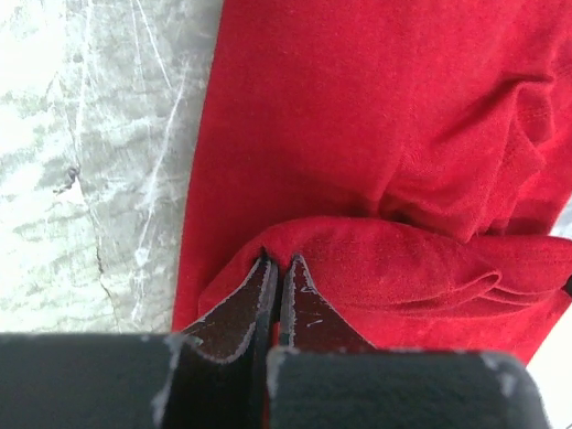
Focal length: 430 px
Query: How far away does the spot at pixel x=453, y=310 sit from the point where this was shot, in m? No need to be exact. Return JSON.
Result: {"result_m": 0.22}
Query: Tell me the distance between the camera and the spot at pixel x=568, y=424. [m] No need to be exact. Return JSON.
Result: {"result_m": 0.51}
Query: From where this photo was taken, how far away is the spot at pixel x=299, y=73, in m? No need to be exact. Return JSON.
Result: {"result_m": 0.16}
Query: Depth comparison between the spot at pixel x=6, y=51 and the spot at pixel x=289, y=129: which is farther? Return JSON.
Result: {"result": "spot at pixel x=289, y=129"}
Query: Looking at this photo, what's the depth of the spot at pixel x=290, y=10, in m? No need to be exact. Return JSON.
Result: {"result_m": 0.15}
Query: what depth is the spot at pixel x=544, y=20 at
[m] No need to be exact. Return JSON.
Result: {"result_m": 0.20}
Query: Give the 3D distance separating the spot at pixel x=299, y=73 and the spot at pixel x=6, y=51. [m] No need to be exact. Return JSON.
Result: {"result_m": 0.09}
